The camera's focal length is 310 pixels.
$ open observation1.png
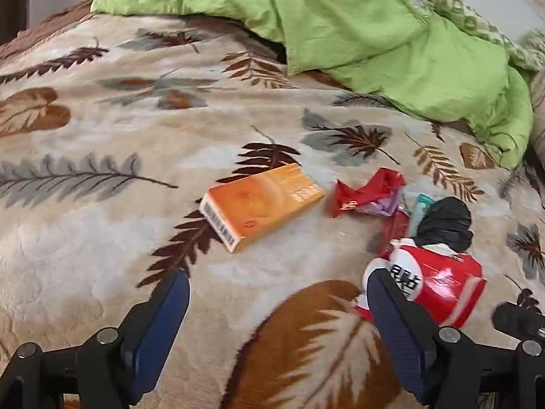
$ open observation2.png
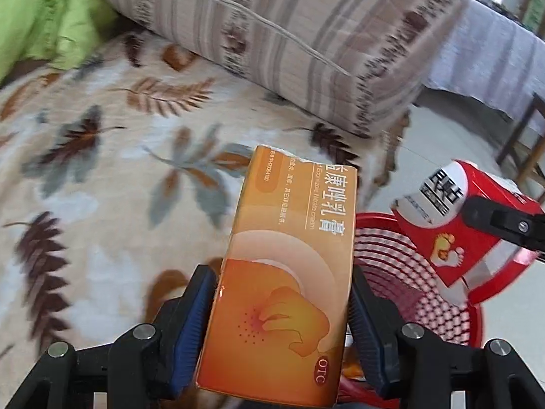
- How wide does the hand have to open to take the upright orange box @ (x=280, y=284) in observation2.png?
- about 4.5 cm
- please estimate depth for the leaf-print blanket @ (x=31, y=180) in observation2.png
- about 27.6 cm
